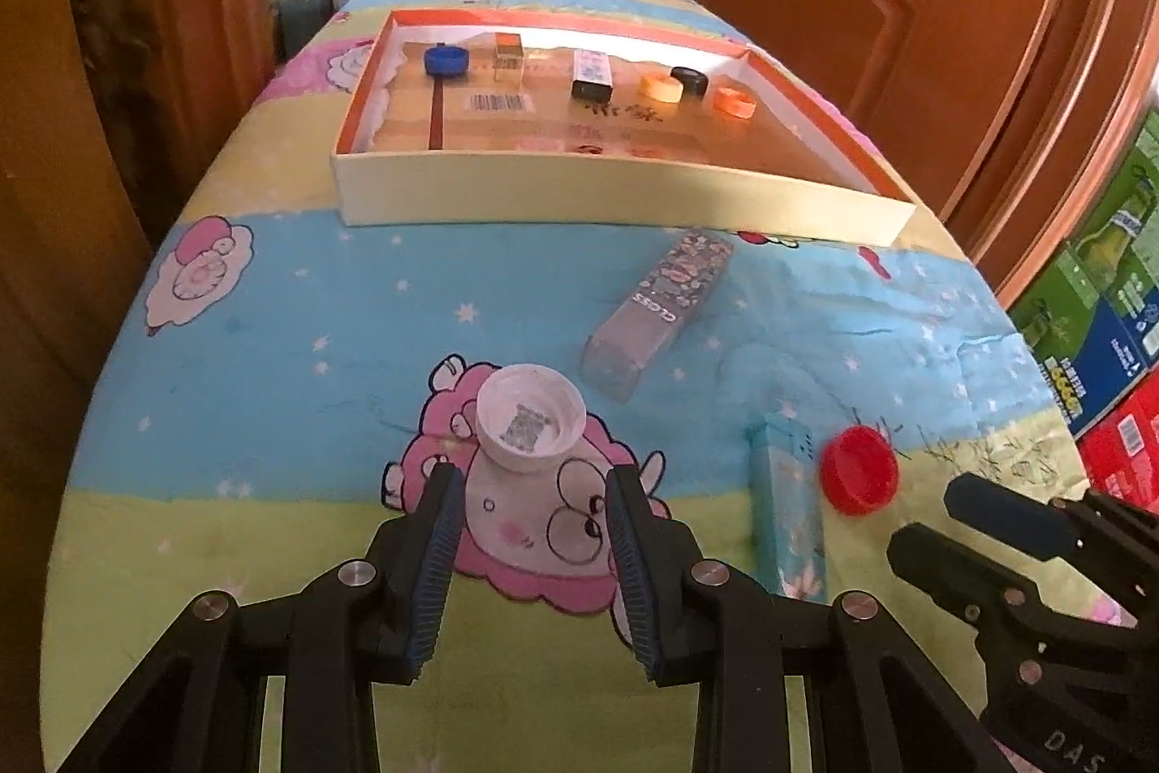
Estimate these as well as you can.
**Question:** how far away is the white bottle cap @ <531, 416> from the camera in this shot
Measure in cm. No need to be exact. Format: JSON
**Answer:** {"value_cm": 15}

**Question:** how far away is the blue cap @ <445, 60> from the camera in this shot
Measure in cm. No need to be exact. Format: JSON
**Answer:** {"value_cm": 28}

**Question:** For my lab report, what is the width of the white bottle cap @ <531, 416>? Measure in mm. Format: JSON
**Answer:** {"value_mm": 31}

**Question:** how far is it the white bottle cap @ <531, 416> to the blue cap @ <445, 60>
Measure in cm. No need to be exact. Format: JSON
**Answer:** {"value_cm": 25}

